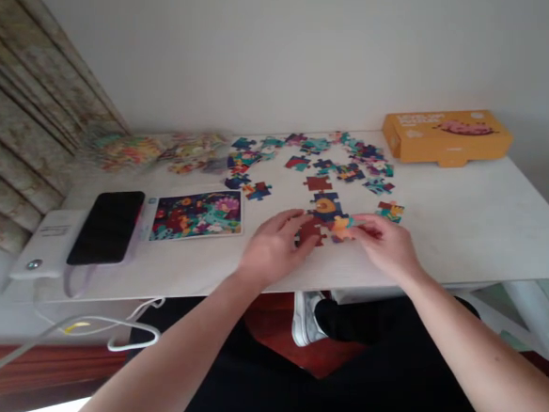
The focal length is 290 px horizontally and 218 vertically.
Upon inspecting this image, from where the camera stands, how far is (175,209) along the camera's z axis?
0.564m

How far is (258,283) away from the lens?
396mm

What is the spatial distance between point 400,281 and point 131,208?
0.446m

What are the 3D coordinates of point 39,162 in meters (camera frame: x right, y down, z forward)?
(-0.390, -0.099, 0.520)

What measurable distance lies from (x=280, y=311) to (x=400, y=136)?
0.927 m

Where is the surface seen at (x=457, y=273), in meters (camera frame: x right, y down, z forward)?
(0.272, 0.132, 0.422)

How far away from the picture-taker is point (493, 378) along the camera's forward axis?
0.293 meters

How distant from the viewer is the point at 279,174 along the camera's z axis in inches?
23.29

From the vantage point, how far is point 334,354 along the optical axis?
35.60 inches

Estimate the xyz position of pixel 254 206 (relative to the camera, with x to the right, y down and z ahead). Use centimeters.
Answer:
(-3.5, -0.2, 55.0)

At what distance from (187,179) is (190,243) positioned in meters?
0.183

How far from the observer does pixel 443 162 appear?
566 millimetres

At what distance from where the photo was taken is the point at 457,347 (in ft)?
1.061

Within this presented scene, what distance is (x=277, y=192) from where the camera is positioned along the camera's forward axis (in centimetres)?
56.4

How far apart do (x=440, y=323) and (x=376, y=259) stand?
0.118 meters

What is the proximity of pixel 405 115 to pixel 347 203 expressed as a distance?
0.999 feet

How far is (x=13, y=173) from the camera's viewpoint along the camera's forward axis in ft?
1.486

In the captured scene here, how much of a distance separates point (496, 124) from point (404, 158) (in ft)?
0.712
